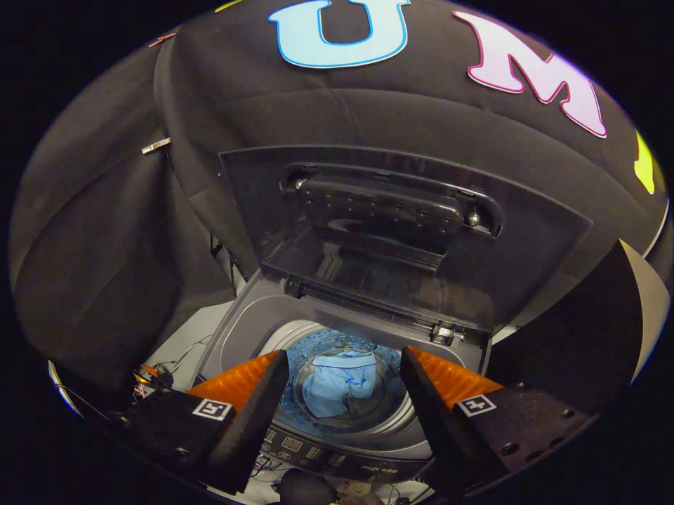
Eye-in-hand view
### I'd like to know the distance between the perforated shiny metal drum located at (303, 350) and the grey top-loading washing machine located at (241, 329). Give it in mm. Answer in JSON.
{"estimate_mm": 111}

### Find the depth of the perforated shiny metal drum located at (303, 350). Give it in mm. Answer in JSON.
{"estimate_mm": 349}

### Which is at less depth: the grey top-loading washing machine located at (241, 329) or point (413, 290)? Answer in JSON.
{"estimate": "point (413, 290)"}

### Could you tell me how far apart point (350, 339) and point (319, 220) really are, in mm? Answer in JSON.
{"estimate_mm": 244}

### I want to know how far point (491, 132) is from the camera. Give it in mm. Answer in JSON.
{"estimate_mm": 313}

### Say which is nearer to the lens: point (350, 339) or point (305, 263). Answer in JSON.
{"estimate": "point (305, 263)"}

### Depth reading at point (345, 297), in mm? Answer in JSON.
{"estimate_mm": 326}

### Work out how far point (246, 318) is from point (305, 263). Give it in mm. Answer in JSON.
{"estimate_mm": 144}

